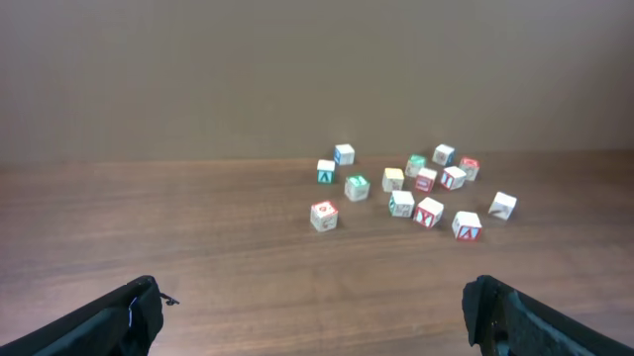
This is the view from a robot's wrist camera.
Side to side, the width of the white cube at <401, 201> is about 3.8 cm.
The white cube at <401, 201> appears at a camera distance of 50.7 cm.
